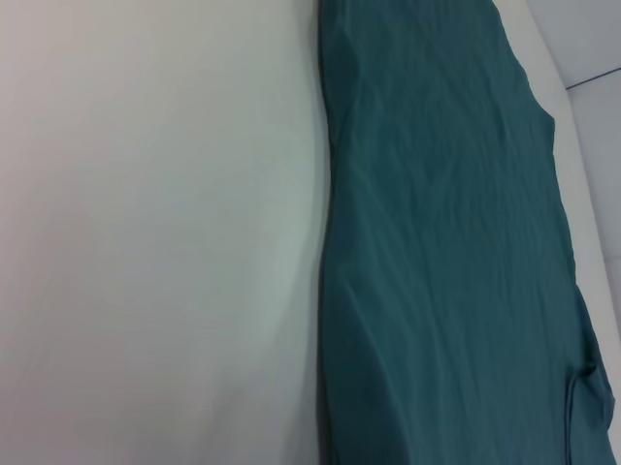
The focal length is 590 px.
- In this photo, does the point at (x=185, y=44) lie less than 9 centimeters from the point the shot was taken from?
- no
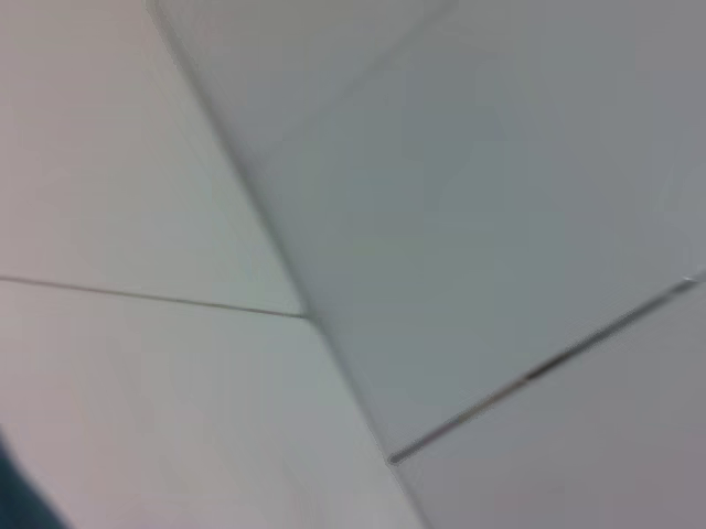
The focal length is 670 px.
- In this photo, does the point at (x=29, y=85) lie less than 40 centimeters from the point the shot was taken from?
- no
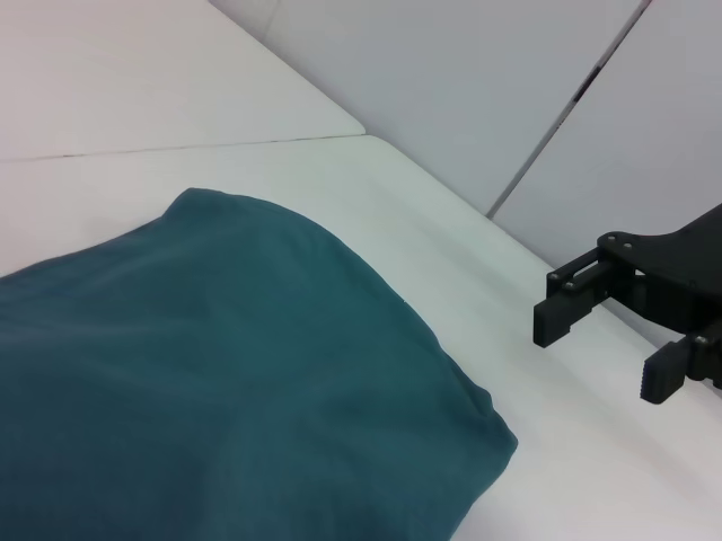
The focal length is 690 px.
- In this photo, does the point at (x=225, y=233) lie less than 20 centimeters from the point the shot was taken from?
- no
